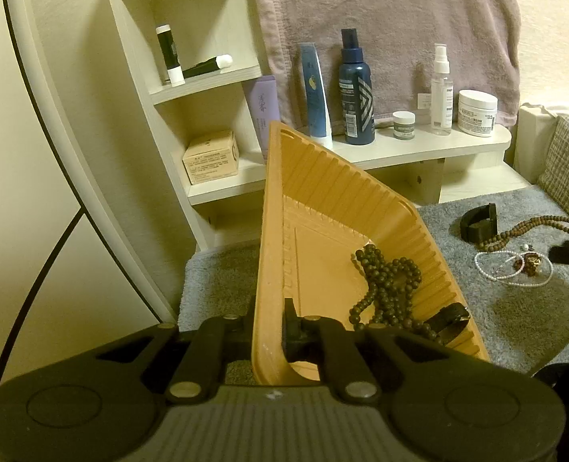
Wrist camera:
Input: So how far away from us is the spot at pixel (430, 20) in this picture?
Output: 29.8cm
Input: What's the distance from my viewpoint to the spot at pixel (97, 146)?
Output: 36.7cm
Input: Ranking the spot at pixel (292, 60) and the spot at pixel (502, 165) by distance from the camera, which comes out farther?
Output: the spot at pixel (502, 165)
Input: Looking at this photo, is the spot at pixel (188, 196) or the spot at pixel (295, 142) farther from where the picture was taken?
Output: the spot at pixel (188, 196)
Input: camera to the spot at pixel (219, 223) distance pls
Output: 44.5cm
